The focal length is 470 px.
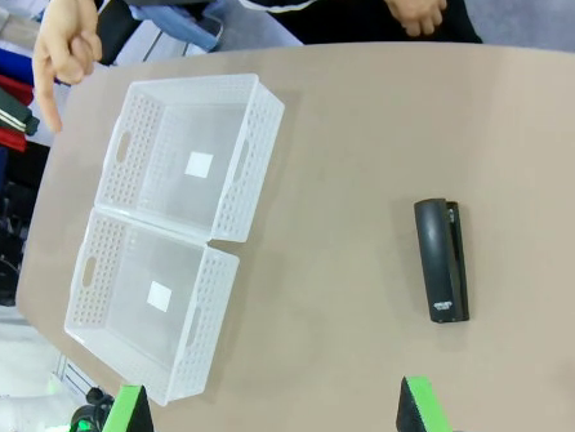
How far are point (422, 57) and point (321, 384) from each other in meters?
0.394

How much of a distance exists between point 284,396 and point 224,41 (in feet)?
6.683

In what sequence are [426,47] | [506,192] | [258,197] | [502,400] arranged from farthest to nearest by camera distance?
[258,197], [426,47], [506,192], [502,400]

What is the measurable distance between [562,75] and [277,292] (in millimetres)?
410

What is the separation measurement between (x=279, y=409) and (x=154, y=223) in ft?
0.978

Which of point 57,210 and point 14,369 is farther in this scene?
point 14,369

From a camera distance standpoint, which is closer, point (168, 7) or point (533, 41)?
point (533, 41)

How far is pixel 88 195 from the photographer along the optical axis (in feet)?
2.881

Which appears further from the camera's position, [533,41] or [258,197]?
[533,41]

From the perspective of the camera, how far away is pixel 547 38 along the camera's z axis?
1.288m

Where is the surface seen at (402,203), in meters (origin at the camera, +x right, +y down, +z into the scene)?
(0.124, -0.015, 0.494)

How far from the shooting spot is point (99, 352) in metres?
0.638

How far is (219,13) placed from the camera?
2284mm

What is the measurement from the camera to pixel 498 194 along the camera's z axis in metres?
0.434

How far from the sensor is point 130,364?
0.623 m

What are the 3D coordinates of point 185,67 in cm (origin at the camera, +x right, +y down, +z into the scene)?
(-17.5, -26.0, 77.7)

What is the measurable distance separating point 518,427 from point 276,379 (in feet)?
0.934

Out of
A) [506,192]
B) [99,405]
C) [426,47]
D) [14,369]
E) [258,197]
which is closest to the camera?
[506,192]

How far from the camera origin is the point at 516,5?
4.476 feet

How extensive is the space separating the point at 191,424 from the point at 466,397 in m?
0.381

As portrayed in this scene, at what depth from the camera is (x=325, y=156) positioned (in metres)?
0.565

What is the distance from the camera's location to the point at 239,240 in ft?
1.960

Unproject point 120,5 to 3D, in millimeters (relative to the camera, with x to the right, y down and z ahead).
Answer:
(-814, -1066, 2083)
